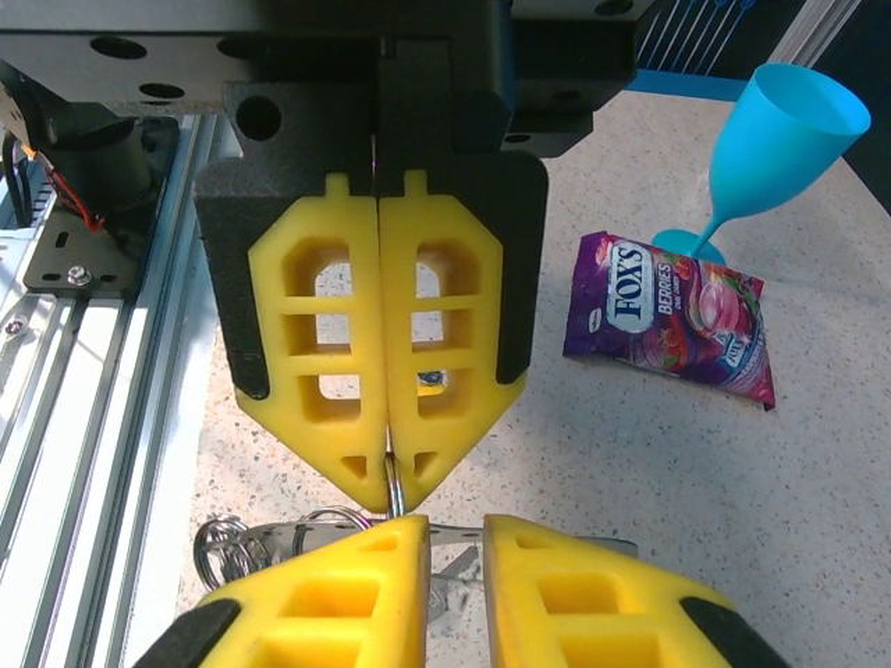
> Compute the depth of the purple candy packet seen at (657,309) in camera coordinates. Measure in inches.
It's about 16.5 inches away.
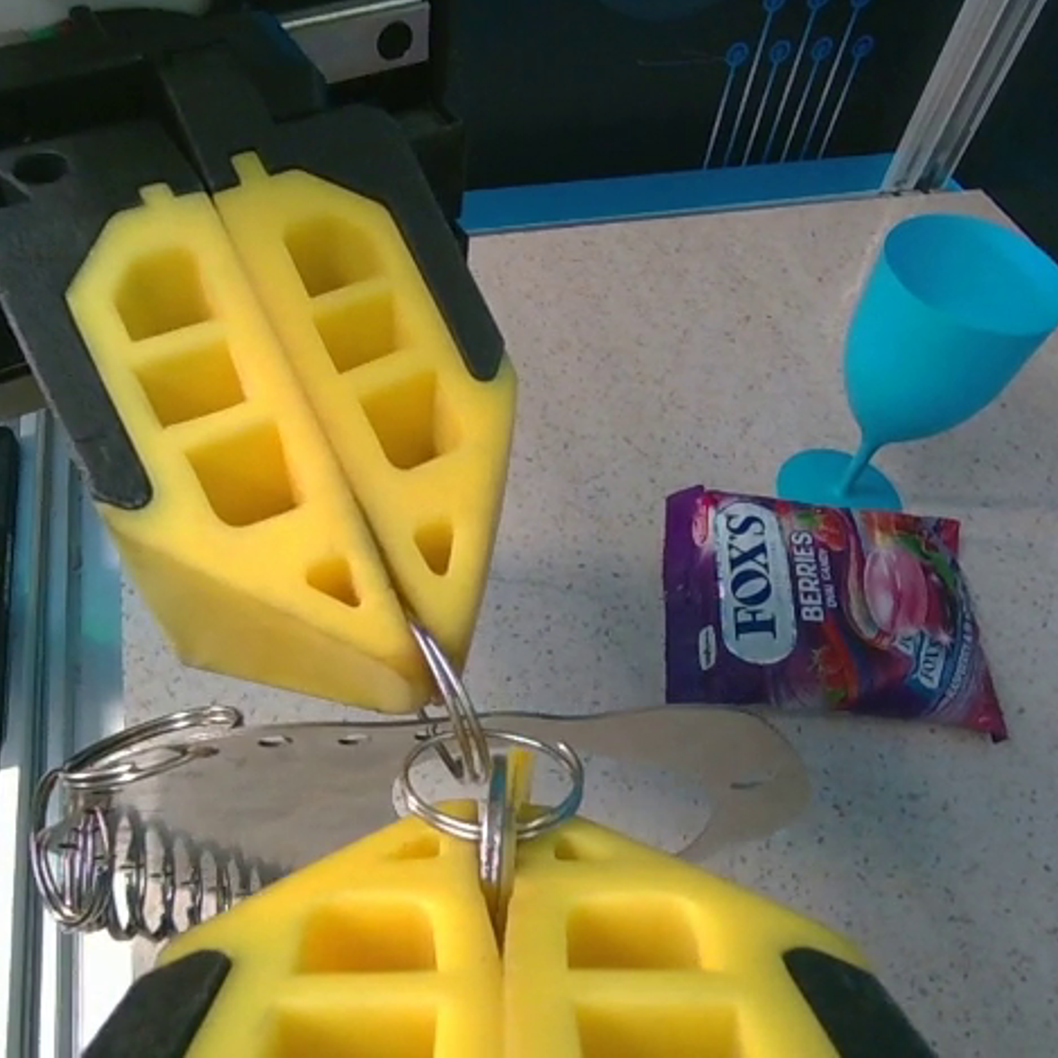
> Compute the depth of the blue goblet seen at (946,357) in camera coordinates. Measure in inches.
It's about 15.1 inches away.
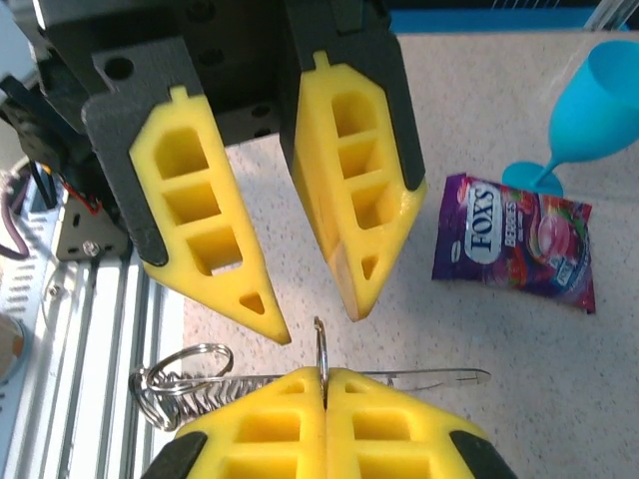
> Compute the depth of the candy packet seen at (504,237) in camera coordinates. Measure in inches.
It's about 15.8 inches away.
